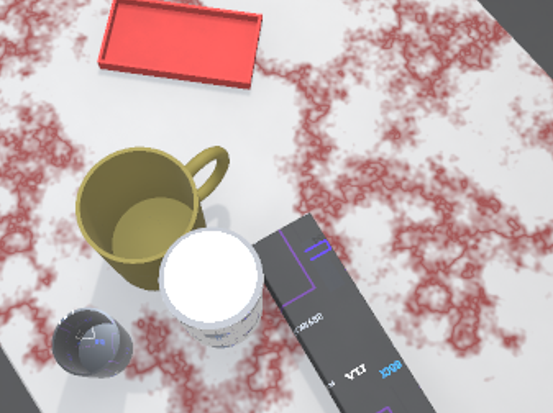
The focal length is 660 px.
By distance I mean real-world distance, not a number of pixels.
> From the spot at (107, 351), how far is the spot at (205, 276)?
6 inches
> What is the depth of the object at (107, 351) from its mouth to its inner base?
2 inches
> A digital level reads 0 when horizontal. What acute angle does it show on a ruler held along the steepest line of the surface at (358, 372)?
0 deg
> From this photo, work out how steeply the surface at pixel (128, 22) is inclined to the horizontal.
0 deg
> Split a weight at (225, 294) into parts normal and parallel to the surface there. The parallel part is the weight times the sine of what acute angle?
0 deg
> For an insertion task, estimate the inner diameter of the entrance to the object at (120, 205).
3 inches
